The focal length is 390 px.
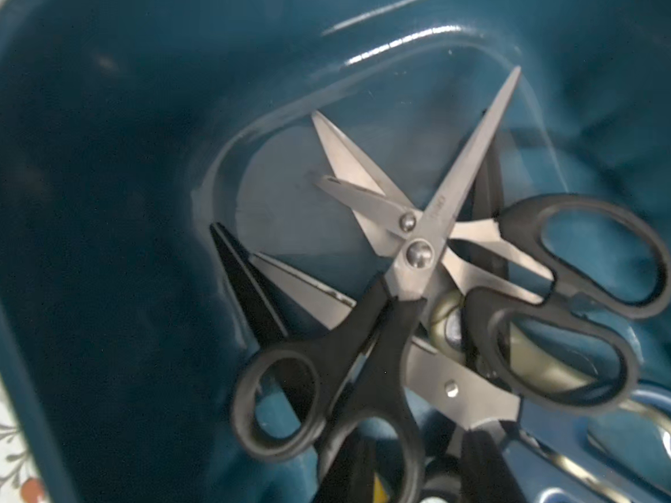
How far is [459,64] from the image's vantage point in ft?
0.428

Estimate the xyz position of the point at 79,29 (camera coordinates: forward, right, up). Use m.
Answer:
(0.090, -0.051, 0.043)

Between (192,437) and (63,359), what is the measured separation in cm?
3.8

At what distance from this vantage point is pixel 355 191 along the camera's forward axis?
0.132 metres

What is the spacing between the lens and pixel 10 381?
0.272 feet

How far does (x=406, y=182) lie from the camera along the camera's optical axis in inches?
5.36

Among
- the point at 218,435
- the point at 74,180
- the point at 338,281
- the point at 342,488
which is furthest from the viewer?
the point at 338,281

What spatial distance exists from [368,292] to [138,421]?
6.2cm

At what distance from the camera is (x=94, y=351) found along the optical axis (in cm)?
9.6

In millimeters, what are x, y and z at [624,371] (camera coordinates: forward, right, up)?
(100, 84, -33)

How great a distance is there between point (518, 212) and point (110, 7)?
0.111 metres

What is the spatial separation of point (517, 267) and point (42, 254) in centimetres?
12.0

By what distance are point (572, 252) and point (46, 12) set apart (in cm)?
15.3

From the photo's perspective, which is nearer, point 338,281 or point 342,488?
point 342,488

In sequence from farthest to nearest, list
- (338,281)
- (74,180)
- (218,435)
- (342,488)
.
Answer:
(338,281) > (218,435) > (74,180) > (342,488)

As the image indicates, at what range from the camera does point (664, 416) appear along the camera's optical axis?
0.360ft

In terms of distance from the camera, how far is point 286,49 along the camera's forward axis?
12.8cm

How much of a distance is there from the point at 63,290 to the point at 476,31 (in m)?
0.136

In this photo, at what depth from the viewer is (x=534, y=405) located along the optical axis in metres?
0.109

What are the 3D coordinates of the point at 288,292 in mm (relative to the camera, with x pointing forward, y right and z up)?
(137, -14, -13)

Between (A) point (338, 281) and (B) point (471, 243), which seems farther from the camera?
(A) point (338, 281)

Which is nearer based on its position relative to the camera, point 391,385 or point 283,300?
point 391,385

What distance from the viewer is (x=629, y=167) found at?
0.372 feet
